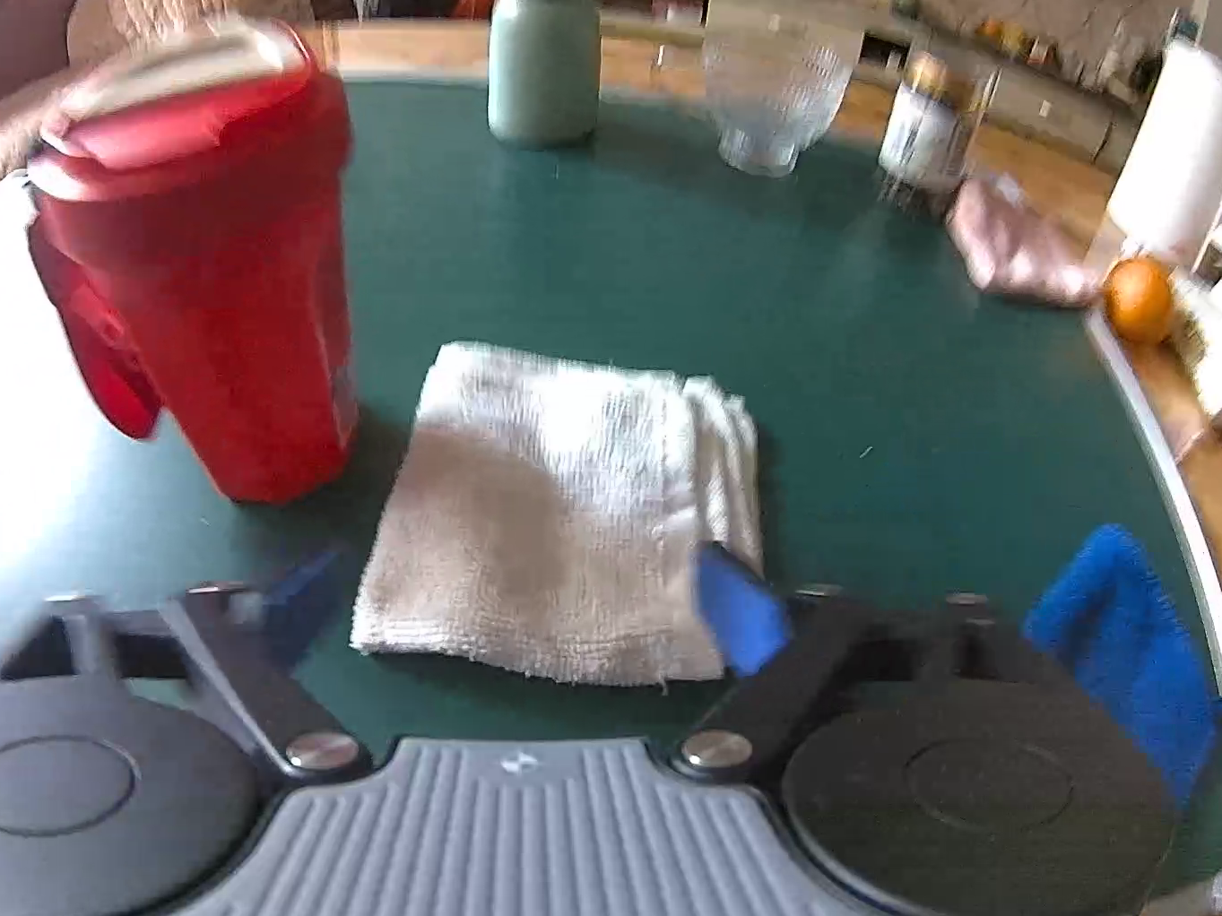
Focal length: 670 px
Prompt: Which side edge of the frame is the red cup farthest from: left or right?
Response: right

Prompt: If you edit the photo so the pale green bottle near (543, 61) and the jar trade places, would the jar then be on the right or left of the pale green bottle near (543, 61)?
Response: left

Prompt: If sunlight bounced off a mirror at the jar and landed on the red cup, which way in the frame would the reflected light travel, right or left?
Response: left

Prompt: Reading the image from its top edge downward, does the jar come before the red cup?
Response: yes

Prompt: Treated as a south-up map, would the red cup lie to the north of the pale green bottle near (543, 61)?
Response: yes

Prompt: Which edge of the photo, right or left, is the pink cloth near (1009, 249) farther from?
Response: left

